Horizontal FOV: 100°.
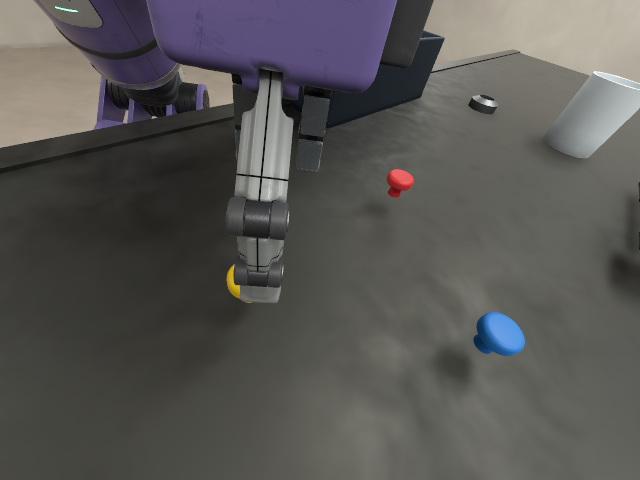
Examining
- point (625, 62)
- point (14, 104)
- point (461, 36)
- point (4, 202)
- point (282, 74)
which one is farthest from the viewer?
point (461, 36)

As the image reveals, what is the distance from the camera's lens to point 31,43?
2.588 meters

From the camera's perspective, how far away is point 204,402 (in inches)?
6.60

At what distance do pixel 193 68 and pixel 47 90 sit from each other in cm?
131.7

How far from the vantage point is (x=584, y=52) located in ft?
8.629

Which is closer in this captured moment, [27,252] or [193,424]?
[193,424]

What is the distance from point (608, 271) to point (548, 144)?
14.74 inches

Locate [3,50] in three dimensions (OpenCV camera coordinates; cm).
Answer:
(-290.2, -173.8, 246.5)

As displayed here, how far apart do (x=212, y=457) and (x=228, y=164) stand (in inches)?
11.52

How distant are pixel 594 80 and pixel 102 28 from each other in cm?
91.6

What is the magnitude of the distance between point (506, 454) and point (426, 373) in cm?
6.4

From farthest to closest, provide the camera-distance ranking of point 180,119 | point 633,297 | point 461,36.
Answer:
point 461,36 > point 180,119 > point 633,297

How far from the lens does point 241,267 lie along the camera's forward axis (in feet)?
0.404

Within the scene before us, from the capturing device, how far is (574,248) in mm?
341

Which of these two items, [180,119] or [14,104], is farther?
[14,104]

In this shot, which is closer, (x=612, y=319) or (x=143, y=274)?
(x=143, y=274)

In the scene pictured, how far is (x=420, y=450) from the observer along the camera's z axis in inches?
6.68

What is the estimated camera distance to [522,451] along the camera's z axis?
0.586ft

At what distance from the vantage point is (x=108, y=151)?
1.039ft

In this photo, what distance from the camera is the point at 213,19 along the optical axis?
85 mm

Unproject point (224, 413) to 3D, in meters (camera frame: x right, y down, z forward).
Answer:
(-0.059, 0.107, 0.166)

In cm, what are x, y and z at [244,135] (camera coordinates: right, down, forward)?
(-2.9, -4.1, 10.4)

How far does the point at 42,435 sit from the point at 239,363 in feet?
0.344
